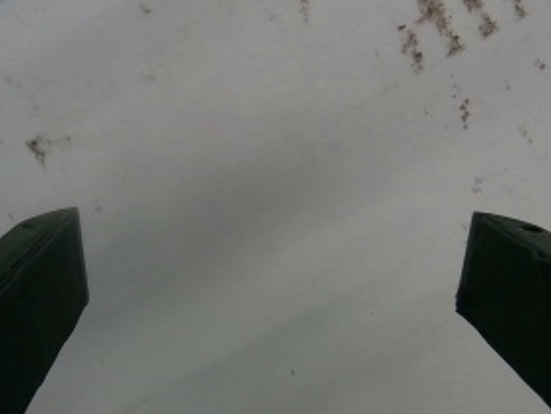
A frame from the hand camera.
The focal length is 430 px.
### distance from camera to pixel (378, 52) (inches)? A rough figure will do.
Somewhere near 5 in.

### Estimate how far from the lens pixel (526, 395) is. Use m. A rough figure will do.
That's 0.17 m.

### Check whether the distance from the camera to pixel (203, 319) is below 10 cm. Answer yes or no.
No.

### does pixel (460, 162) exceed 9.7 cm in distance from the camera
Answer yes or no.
Yes.

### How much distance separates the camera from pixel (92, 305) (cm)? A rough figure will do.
Looks like 14 cm.

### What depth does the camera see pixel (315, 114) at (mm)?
About 136 mm.

